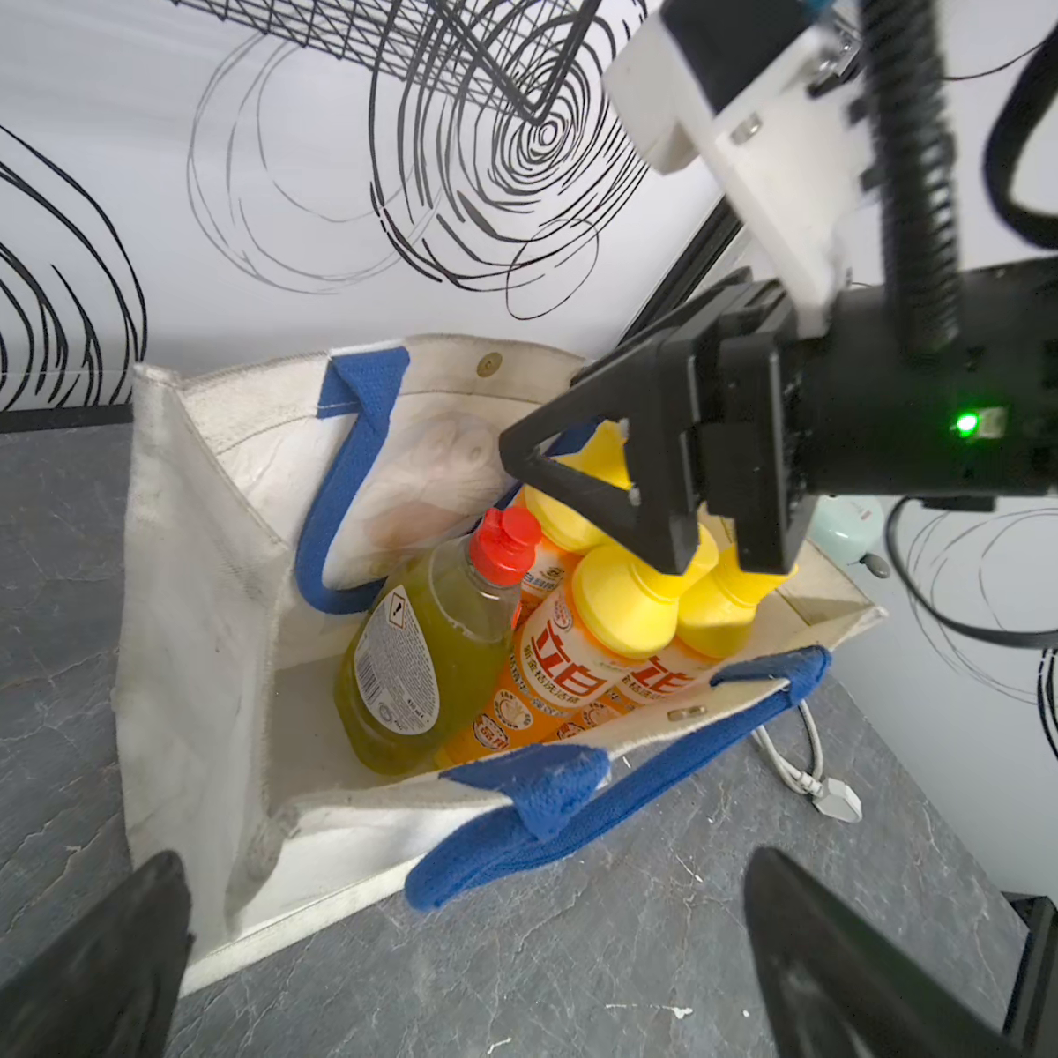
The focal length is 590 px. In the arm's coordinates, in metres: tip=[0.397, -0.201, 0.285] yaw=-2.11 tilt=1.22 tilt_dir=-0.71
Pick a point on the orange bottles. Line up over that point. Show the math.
Orange bottles: at (567, 667)
Going straight down, the gripper lands at: (221, 1008)
Gap right in the picture ≈ 0.110 m
Gap up in the picture ≈ 0.117 m
Picture right, in the arm's axes = (cos(yaw), sin(yaw)) = (cos(-2.11), sin(-2.11)) = (-0.513, -0.858)
Picture up, in the arm's axes = (-sin(yaw), cos(yaw)) = (0.858, -0.513)
Move = gap right × picture right + gap up × picture up = 0.110 × (-0.513, -0.858) + 0.117 × (0.858, -0.513) = (0.044, -0.154) m
New position = tip + move = (0.397, -0.201) + (0.044, -0.154) = (0.441, -0.355) m
Length of the move = √(0.044² + (-0.154)²) = 0.160 m
Lined up already (within 0.02 m)? 0.160 ≥ 0.02, so no
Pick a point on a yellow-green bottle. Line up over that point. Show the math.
Yellow-green bottle: at (402, 659)
Going straight down, the gripper lands at: (221, 1008)
Gap right in the picture ≈ 0.046 m
Gap up in the picture ≈ 0.139 m
Picture right, in the arm's axes = (cos(yaw), sin(yaw)) = (cos(-2.11), sin(-2.11)) = (-0.513, -0.858)
Picture up, in the arm's axes = (-sin(yaw), cos(yaw)) = (0.858, -0.513)
Move = gap right × picture right + gap up × picture up = 0.046 × (-0.513, -0.858) + 0.139 × (0.858, -0.513) = (0.096, -0.111) m
New position = tip + move = (0.397, -0.201) + (0.096, -0.111) = (0.493, -0.312) m
Length of the move = √(0.096² + (-0.111)²) = 0.147 m
Lined up already (within 0.02 m)? 0.147 ≥ 0.02, so no
